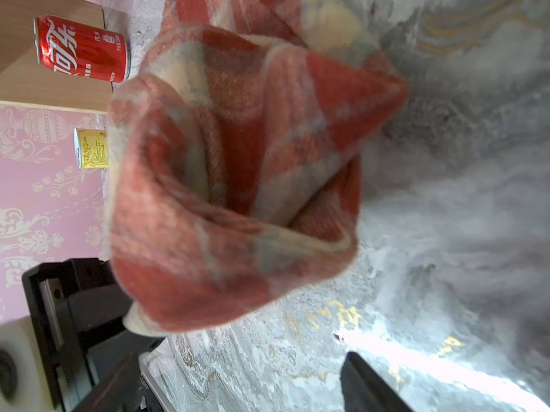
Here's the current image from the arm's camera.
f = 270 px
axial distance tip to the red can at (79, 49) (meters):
0.360
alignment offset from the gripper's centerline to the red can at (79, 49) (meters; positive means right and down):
(-0.217, -0.112)
